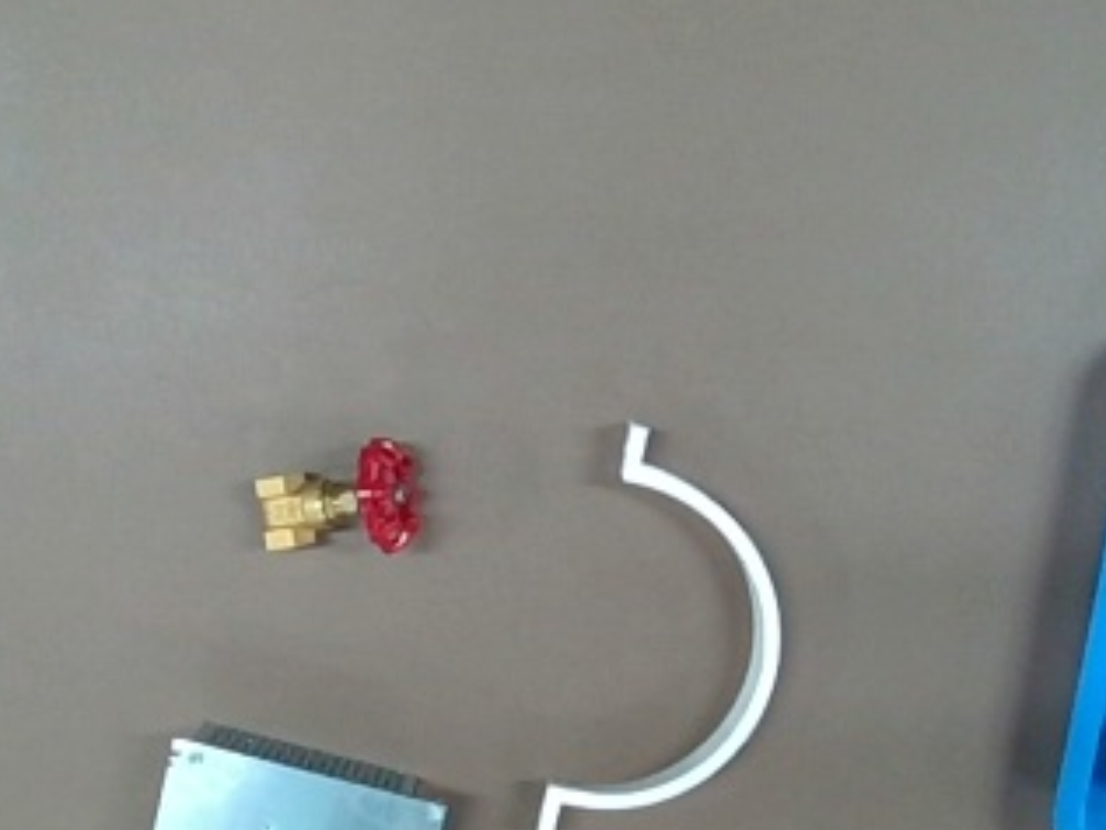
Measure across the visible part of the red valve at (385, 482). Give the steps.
Physical span ≈ 5.2 cm
Opposite edges: (380, 438), (395, 553)
Apparent span = √((395 - 380)² + (553 - 438)²) = 116 px
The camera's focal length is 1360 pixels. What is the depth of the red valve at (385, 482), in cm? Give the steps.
Distance from the camera = focal length × physical span / apparent span = 1360 × 5.2 / 116 = 61.0 cm
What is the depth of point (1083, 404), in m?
0.629
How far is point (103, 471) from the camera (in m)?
0.646
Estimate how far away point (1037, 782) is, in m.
0.655
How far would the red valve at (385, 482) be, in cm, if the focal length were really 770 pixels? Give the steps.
Distance from the camera = focal length × physical span / apparent span = 770 × 5.2 / 116 = 34.5 cm
